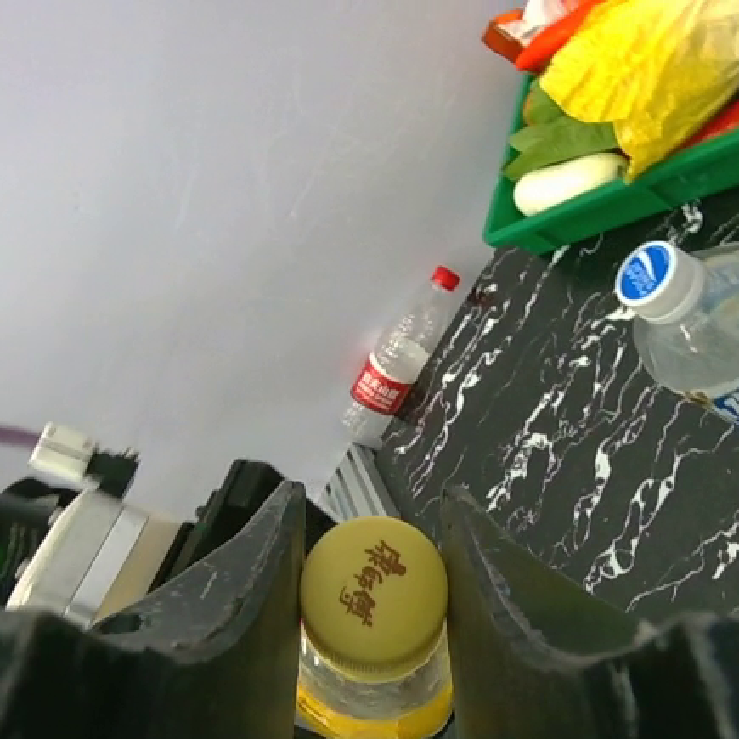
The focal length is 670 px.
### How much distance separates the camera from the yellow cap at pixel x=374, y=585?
0.125m

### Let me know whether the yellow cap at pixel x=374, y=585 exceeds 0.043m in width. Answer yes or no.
no

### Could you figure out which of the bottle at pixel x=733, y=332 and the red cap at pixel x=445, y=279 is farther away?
the red cap

